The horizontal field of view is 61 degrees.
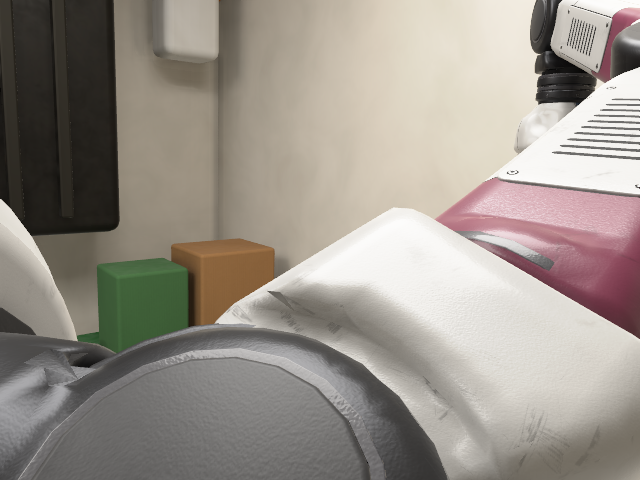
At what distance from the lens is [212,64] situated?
2935 millimetres

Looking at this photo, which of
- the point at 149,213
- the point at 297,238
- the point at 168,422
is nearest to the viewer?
the point at 168,422

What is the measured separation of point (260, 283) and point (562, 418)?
2.36 meters

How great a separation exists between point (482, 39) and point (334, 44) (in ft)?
2.35

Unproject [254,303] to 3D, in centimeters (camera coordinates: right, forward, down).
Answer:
(-1.6, 13.5, 1.6)

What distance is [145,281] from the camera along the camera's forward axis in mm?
2150

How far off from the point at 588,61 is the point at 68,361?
485 millimetres

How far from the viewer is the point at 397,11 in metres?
1.91

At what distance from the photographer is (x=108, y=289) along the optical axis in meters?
2.17

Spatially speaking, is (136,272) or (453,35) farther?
(136,272)

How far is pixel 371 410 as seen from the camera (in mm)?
103

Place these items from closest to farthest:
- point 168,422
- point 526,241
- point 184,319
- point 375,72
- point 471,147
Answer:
point 168,422, point 526,241, point 471,147, point 375,72, point 184,319

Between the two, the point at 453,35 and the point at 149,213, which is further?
the point at 149,213

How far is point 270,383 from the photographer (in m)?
0.10

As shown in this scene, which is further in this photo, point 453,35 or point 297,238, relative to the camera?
point 297,238

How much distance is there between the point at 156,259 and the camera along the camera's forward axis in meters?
2.40

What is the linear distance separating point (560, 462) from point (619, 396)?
0.063 feet

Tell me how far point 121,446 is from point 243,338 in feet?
0.11

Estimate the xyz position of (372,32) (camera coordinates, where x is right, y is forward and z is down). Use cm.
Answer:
(19.6, 201.8, -77.6)

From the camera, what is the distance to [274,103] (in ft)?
8.39

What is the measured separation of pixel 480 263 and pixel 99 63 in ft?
7.83

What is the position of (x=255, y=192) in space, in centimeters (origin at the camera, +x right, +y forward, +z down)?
(-32.9, 275.1, -24.2)

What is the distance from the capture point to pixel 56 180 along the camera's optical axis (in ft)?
7.12
